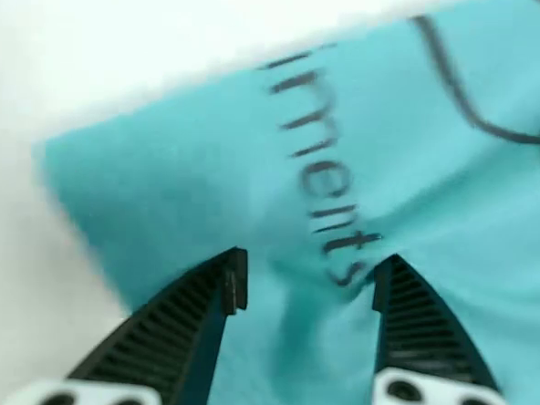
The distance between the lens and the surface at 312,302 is 138 mm.
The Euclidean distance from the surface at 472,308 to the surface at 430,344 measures 63 mm.
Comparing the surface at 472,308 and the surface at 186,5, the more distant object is the surface at 472,308.
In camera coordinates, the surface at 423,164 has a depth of 122 mm.
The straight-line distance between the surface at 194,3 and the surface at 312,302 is 96 mm.
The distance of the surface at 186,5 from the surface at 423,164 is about 79 mm.
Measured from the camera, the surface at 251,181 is 121 mm away.
